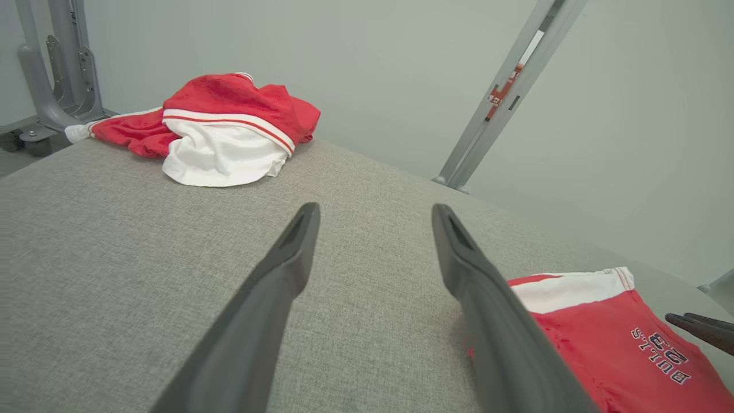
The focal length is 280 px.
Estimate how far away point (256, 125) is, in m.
0.303
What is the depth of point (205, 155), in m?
0.274
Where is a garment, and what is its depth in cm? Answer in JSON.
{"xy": [227, 128], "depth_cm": 29.6}
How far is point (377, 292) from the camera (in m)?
0.237
